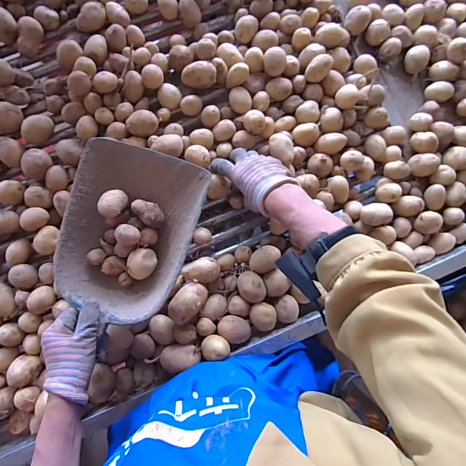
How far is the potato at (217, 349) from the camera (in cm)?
49.2
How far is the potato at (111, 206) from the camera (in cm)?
44.9
